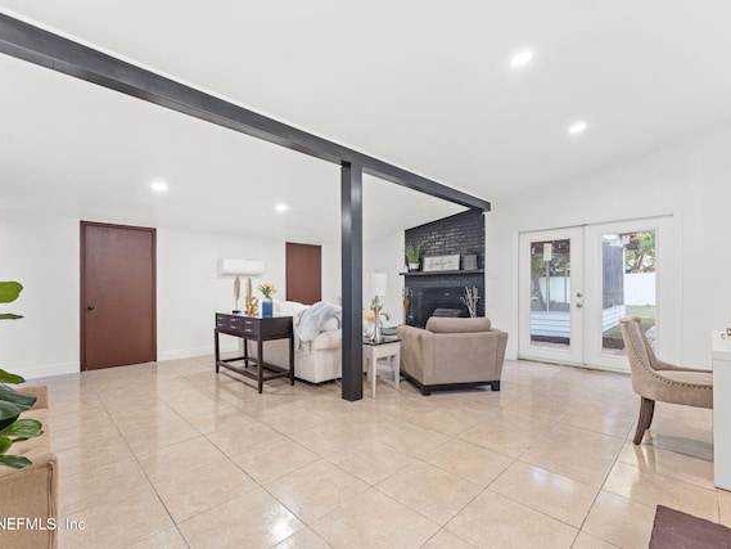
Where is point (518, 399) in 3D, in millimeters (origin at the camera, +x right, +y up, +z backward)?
(1530, -1251, -3741)

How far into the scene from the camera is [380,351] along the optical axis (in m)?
3.88

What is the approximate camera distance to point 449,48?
2.39m

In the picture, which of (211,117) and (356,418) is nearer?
(211,117)

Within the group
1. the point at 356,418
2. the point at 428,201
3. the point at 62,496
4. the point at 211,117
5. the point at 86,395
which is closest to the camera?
the point at 62,496

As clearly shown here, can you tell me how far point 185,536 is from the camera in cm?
167

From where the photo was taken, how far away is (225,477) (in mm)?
2180

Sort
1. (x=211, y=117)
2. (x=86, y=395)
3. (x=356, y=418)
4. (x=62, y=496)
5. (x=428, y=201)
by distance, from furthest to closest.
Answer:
1. (x=428, y=201)
2. (x=86, y=395)
3. (x=356, y=418)
4. (x=211, y=117)
5. (x=62, y=496)

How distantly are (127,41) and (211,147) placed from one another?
131cm

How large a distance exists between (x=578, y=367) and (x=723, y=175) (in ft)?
9.03

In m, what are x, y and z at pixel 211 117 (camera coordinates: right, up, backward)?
(-1.11, 1.12, -2.60)

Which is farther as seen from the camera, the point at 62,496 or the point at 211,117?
the point at 211,117

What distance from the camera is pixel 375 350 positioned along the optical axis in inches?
150

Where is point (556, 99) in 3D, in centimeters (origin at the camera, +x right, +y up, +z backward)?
(163, 149, -318)

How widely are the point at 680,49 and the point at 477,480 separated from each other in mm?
3345

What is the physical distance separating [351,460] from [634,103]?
3.92 m

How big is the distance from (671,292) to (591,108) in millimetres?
2568

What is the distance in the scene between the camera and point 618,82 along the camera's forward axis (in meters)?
3.07

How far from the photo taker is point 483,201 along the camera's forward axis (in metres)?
5.85

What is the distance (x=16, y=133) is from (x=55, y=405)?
245 centimetres

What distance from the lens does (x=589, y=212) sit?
505cm

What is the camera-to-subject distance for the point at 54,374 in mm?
4575

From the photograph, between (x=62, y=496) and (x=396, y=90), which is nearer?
(x=62, y=496)
